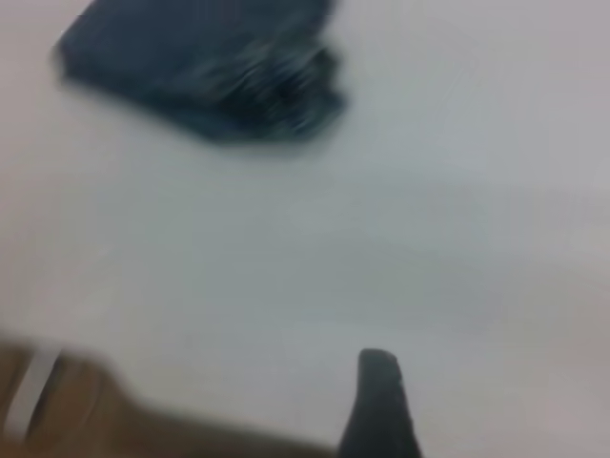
Q1. What is the distance between the camera and the spot at column 513, row 117? No need to be exact. Reply in plain English.
A1. It's roughly 487 millimetres from the lens.

Q2. If you measured straight from the spot at column 177, row 394 to the spot at column 360, row 208 with a ruler, what would you get? No need to be exact. Reply in plain English.
A2. Estimated: 203 millimetres.

Q3. Estimate the distance that separates the spot at column 568, row 127 and the spot at column 421, row 326. No need to be exact. Reply in plain English.
A3. About 211 millimetres apart.

Q4. How much is the distance from the spot at column 521, row 280 to the spot at column 513, row 117? No need to be exact. Reply in plain English.
A4. I get 144 millimetres.

Q5. How much distance separates the camera from the spot at column 401, row 171? No need to be exact. Reply in plain English.
A5. I'd estimate 482 millimetres.

